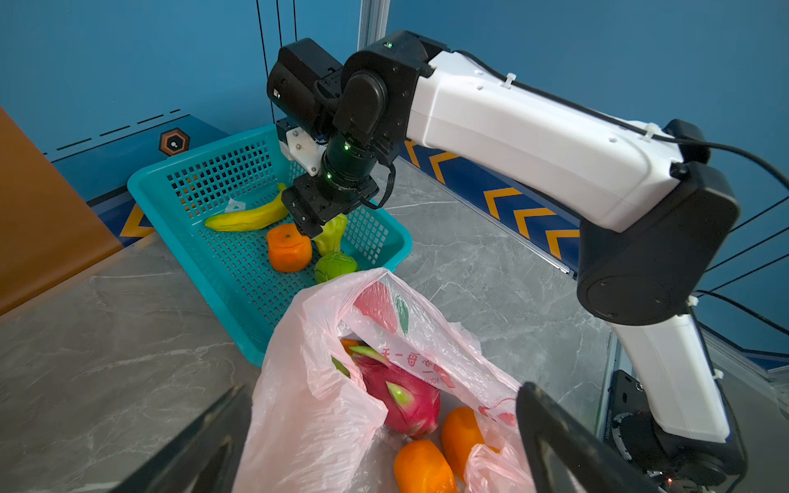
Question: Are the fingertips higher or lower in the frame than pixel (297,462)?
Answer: higher

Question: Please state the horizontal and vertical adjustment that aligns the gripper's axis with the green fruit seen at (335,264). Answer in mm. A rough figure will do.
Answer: left: 70 mm, down: 126 mm

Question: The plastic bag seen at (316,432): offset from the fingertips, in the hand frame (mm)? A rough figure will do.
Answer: left: 51 mm, down: 131 mm, forward: 68 mm

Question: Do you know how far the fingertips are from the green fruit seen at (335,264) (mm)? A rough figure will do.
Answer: 329 mm

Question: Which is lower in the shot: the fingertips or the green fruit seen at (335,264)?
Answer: the fingertips

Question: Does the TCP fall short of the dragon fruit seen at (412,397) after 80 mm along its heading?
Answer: yes

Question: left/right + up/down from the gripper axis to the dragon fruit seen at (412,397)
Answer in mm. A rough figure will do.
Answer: right: 33 mm, down: 199 mm

